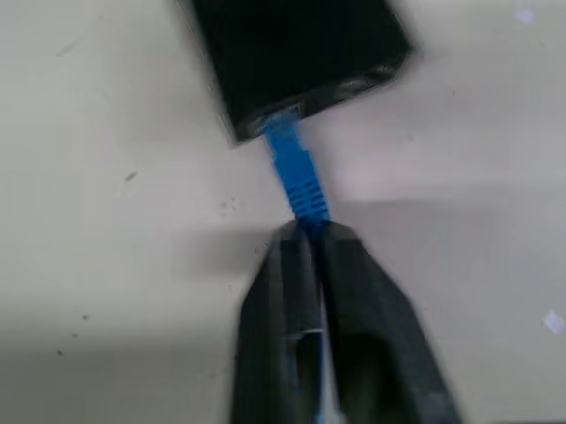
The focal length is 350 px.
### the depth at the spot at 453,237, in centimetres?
9.9 centimetres, roughly.

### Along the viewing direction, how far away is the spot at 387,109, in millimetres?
105 millimetres, roughly.

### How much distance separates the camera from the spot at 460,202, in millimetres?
I'd say 101 millimetres.

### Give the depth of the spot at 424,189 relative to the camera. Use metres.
About 0.101 metres from the camera.

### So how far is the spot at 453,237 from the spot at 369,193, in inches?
That's roughly 1.1 inches.

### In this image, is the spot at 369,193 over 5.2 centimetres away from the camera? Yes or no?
Yes

